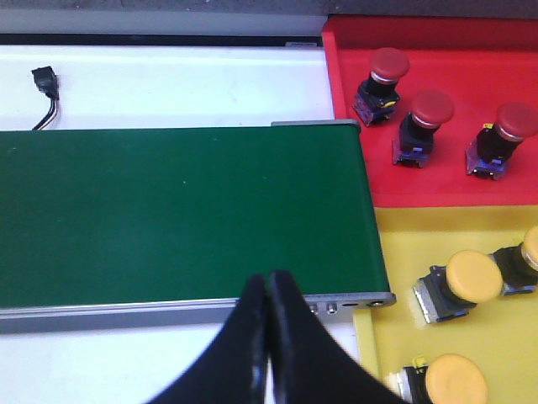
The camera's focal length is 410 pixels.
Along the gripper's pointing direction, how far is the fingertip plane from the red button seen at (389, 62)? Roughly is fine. Around 0.31 m.
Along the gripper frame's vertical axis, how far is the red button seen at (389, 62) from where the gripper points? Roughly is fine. 0.05 m up.
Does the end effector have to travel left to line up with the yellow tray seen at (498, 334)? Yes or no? No.
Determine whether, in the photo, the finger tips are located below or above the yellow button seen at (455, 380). Above.
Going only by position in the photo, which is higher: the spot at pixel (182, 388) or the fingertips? The fingertips.
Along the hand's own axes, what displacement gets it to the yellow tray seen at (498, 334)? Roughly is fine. 0.19 m to the right / 0.16 m down / 0.19 m forward.
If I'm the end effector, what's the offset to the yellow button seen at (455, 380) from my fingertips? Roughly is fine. 0.11 m to the right / 0.13 m down / 0.10 m forward.
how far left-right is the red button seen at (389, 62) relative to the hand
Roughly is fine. 0.11 m to the right.
